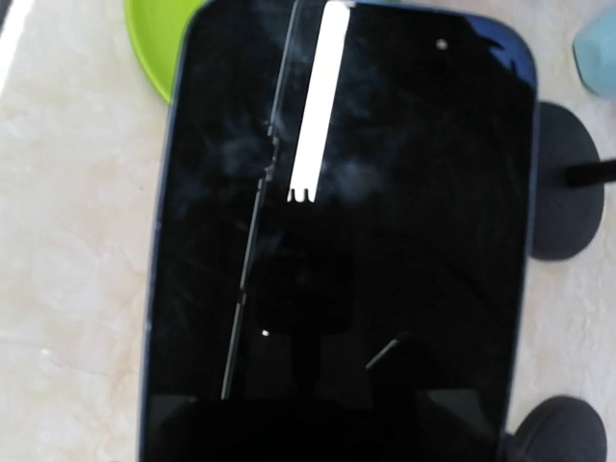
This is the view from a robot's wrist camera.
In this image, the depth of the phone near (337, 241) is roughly 82 mm.
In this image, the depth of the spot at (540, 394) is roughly 317 mm.
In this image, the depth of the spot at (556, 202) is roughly 305 mm.
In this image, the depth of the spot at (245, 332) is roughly 80 mm.
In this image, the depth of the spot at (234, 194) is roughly 80 mm.
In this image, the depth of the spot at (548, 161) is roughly 304 mm.
